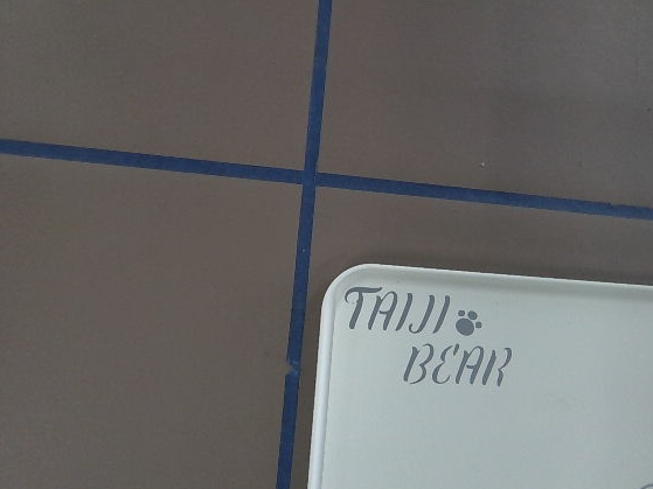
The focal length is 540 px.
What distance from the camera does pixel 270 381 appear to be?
386 mm

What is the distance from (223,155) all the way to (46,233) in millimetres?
131

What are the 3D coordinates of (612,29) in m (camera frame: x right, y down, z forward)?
(0.221, -0.166, 0.418)

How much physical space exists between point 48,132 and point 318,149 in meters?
0.184

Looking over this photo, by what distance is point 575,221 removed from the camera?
1.356 ft

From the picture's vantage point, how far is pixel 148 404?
37.6cm

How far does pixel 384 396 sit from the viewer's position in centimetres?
39.3

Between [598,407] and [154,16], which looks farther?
[598,407]

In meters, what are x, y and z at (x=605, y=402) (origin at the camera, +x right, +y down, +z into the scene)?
(0.214, 0.121, 0.413)

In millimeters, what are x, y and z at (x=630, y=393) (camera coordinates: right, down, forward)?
(234, 116, 415)

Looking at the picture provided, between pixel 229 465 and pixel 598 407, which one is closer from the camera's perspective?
pixel 229 465

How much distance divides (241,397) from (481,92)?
0.931 ft

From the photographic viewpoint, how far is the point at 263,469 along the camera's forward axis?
38.4 centimetres

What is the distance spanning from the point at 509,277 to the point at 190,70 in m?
0.271

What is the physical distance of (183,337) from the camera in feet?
1.245

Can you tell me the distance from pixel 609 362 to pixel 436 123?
0.742 feet

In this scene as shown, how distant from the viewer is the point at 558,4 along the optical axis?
0.413m

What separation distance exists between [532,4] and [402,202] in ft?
0.596

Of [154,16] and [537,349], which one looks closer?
[154,16]

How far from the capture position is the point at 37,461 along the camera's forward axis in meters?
0.368

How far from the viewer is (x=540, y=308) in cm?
40.8
